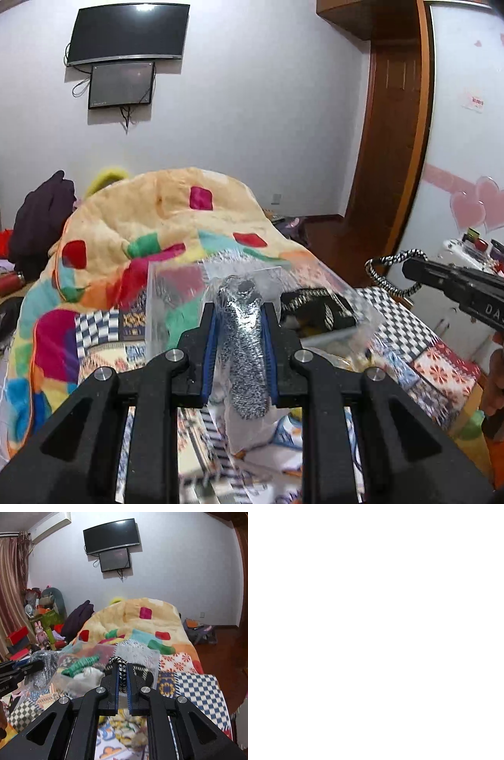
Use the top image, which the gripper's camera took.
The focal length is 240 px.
If I'm looking through this camera, how far away is the spot at pixel x=312, y=86 (inches)? Digits only. 61.2
Camera distance of the spot at pixel x=160, y=284 (inches)? Digits only. 11.4
Relative to the camera, is the spot at pixel x=146, y=382 nearer than the spot at pixel x=207, y=49? Yes.
